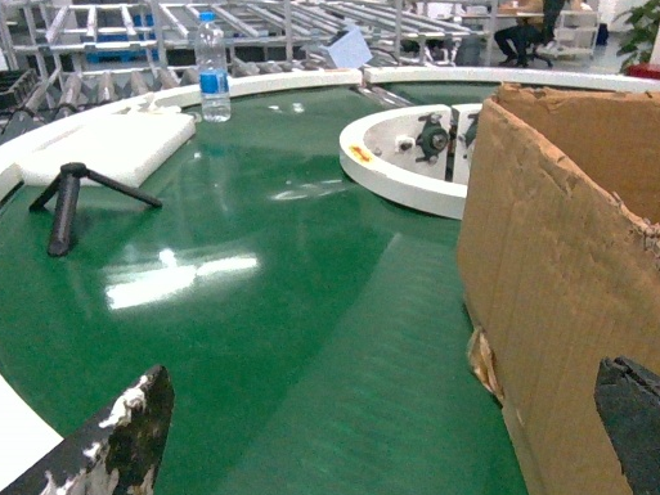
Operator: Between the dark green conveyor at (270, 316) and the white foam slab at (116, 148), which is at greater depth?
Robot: The white foam slab.
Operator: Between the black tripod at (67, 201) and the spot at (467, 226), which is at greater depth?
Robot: The black tripod at (67, 201).
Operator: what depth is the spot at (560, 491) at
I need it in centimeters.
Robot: 25.7 centimeters.
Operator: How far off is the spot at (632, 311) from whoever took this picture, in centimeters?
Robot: 19.3 centimeters.
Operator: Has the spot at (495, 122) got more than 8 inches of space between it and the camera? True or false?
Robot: True.
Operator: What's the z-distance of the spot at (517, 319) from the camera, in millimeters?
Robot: 323 millimeters.
